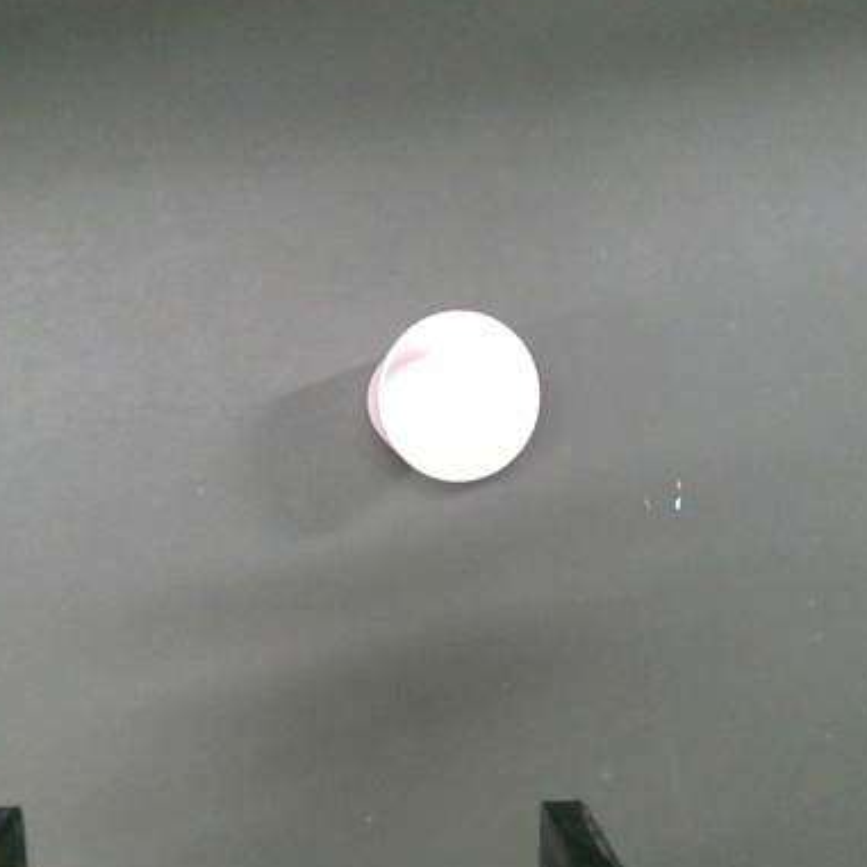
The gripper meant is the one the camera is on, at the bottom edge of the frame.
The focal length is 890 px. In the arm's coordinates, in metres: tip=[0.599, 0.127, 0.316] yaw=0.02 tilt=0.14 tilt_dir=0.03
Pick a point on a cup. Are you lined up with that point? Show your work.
Cup: pixel (458, 397)
Spot straight below the gripper: (240, 595)
Offset right in the picture ≈ 0.100 m
Offset up in the picture ≈ 0.101 m
Picture right, in the arm's axes = (cos(yaw), sin(yaw)) = (cos(0.02), sin(0.02)) = (1.000, 0.020)
Picture up, in the arm's axes = (-sin(yaw), cos(yaw)) = (-0.020, 1.000)
Move = offset right · picture right + offset up · picture up = 0.100 · (1.000, 0.020) + 0.101 · (-0.020, 1.000) = (0.098, 0.103) m
Target = tip + move = (0.599, 0.127) + (0.098, 0.103) = (0.697, 0.230) m
Length of the move = √(0.098² + 0.103²) = 0.142 m
Lined up (within 0.02 m)? 0.142 ≥ 0.02, so no
